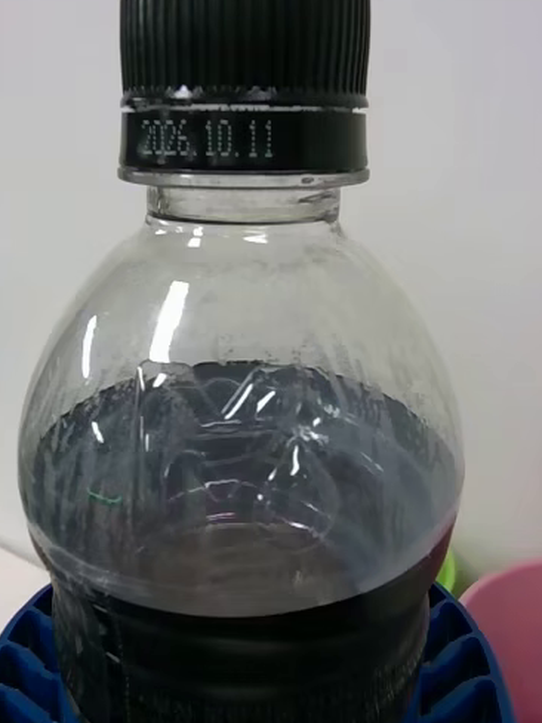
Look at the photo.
range to pixel (406,77) - 34.8 centimetres.
pixel (76,286) distance from lens - 57.3 centimetres.
range to pixel (104,245) - 53.3 centimetres.
nearest to cam (pixel (14,225)|pixel (510,451)) - Pixel (510,451).
